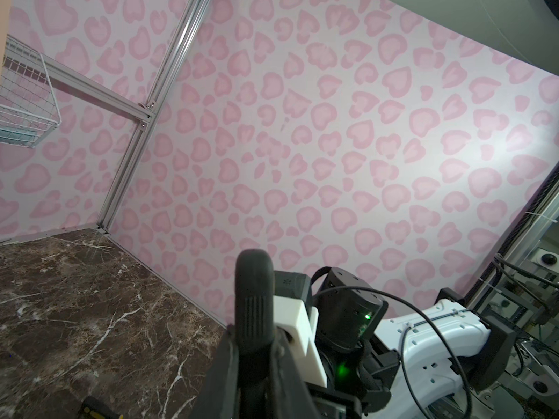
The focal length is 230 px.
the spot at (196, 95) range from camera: 27 inches
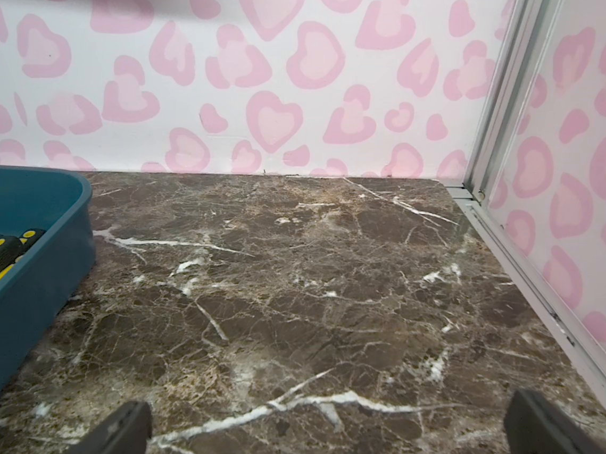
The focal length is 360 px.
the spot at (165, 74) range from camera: 18 inches
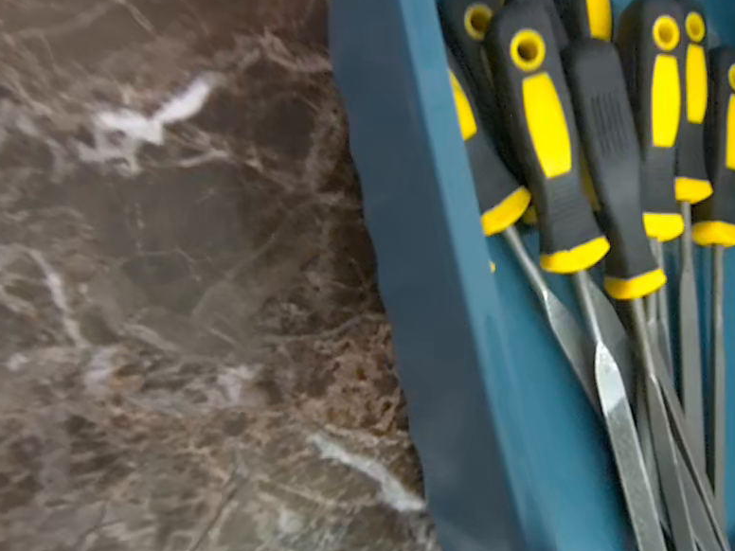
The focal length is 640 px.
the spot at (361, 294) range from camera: 6 inches
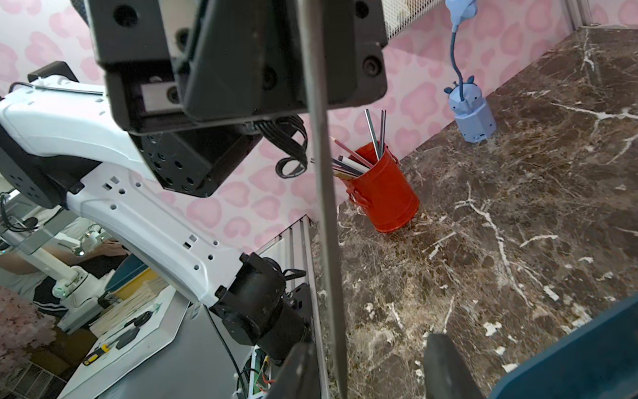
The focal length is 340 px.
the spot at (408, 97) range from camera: 28 inches
